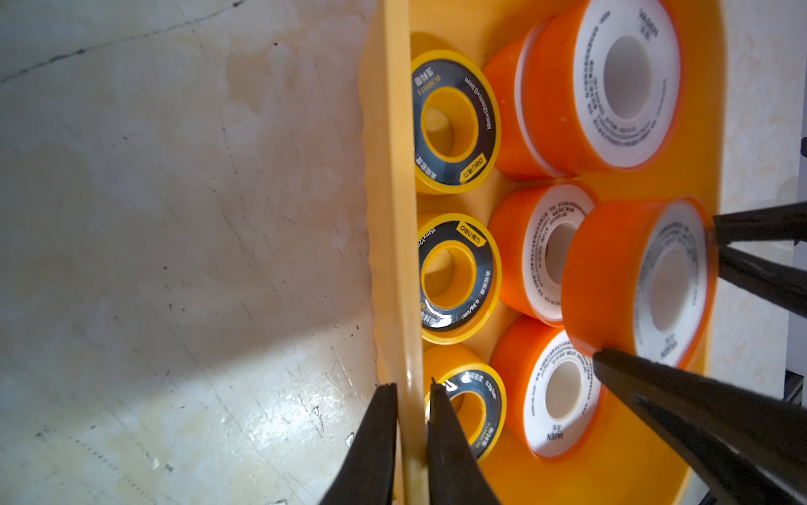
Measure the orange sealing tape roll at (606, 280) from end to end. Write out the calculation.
Real span ≈ 5.4 cm
Opposite edges: (628, 352), (651, 203)
Span in the image = √((651 − 628)² + (352 − 203)²) = 151 px
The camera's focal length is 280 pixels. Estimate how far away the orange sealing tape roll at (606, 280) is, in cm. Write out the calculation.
Distance = focal length × real span ÷ span in the image = 280 × 5.4 ÷ 151 = 10.0 cm
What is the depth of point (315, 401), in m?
0.122
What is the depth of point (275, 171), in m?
0.108
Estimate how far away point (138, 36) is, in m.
0.088
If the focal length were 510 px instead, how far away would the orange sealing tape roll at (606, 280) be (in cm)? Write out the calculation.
Distance = focal length × real span ÷ span in the image = 510 × 5.4 ÷ 151 = 18.2 cm
